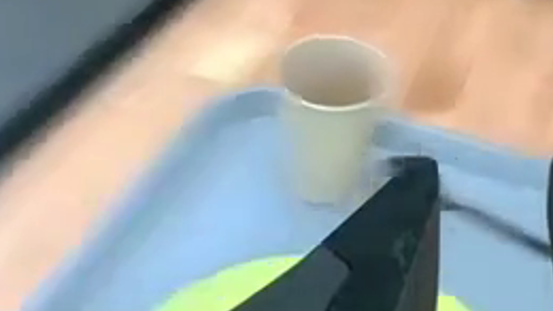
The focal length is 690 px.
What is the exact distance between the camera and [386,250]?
76 mm

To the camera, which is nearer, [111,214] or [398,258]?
[398,258]

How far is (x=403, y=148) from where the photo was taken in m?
0.56

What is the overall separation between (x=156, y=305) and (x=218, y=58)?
0.821 feet

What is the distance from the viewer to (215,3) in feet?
2.30

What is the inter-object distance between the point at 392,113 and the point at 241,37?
0.18 meters

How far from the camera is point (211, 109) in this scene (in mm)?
558

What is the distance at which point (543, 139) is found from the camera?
0.57 m

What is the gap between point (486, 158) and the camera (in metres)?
0.54

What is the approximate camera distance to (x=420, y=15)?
69.7cm

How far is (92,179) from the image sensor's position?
1.770 feet

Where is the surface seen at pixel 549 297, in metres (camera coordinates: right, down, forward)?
(0.191, 0.101, 0.468)

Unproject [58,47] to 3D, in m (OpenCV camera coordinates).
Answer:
(-0.529, -0.274, 1.839)

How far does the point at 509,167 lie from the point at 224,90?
25.0cm

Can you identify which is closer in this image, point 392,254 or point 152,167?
point 392,254

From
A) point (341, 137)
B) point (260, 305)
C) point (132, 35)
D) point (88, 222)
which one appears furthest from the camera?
point (132, 35)

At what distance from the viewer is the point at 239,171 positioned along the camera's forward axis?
544 mm

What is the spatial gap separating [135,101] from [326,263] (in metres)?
0.54

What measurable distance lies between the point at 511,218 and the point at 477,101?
13.2 centimetres

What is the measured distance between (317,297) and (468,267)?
0.44m

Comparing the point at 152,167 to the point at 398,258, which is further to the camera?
the point at 152,167

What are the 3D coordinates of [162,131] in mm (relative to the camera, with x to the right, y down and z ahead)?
(-86, -21, 575)

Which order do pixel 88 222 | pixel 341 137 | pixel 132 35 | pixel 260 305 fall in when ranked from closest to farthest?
pixel 260 305
pixel 341 137
pixel 88 222
pixel 132 35
